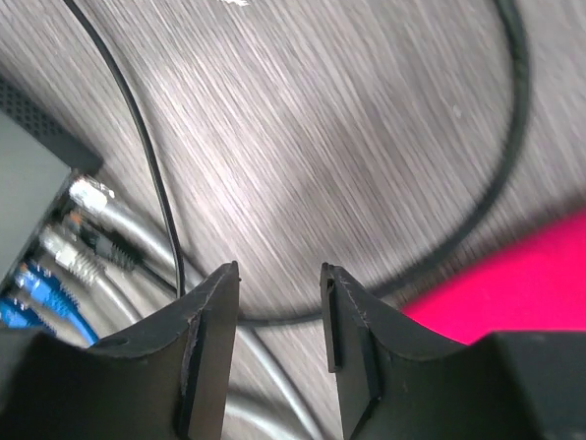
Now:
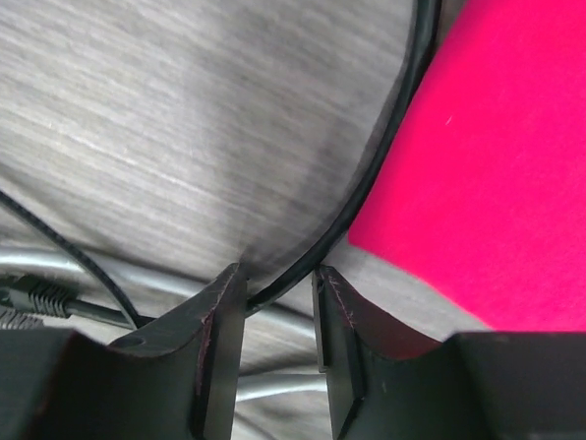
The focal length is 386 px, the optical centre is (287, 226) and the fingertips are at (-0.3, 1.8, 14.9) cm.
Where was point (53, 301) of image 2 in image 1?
[128, 256]
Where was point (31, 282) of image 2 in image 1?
[116, 237]
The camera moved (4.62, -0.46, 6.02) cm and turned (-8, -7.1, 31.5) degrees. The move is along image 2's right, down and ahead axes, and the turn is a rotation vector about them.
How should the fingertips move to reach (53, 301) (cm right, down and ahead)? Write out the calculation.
Match in image 1: (128, 256)
Lens distortion: small
Without the rotation = (128, 256) rotated by (8, 7.1, -31.5) degrees = (204, 267)
Shift in x = 204 - 53 = 151 px
Pixels from centre = 204 - 287 = -83 px
Depth = (focal length · move right - pixels from centre · move ahead) / shift = (386 · 4.62 - (-83) · 6.02) / 151 = (1783.32 - (-499.66)) / 151 = 2282.98 / 151 = 15.1 cm
Right of the camera ≈ -9.3 cm
Down from the camera ≈ 3.0 cm
Offset = (right, down, depth) - fingertips = (-9.3, 3.0, 15.1) - (-0.3, 1.8, 14.9) = (-9.0, 1.2, 0.2) cm
Would the fingertips close on that exact spot? no
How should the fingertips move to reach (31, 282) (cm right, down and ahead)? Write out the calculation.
Match in image 1: (116, 237)
Lens distortion: small
Without the rotation = (116, 237) rotated by (8, 7.1, -31.5) degrees = (185, 257)
Shift in x = 185 - 31 = 154 px
Pixels from centre = 185 - 287 = -102 px
Depth = (focal length · move right - pixels from centre · move ahead) / shift = (386 · 4.62 - (-102) · 6.02) / 154 = (1783.32 - (-614.04)) / 154 = 2397.36 / 154 = 15.6 cm
Right of the camera = (x - centre x) · depth / focal length = (31 - 287) · 15.6 / 386 = -10.3 cm
Down from the camera = (y - centre y) · depth / focal length = (282 - 226) · 15.6 / 386 = 2.3 cm
Offset = (right, down, depth) - fingertips = (-10.3, 2.3, 15.6) - (-0.3, 1.8, 14.9) = (-10.0, 0.5, 0.7) cm
Would the fingertips close on that exact spot? no
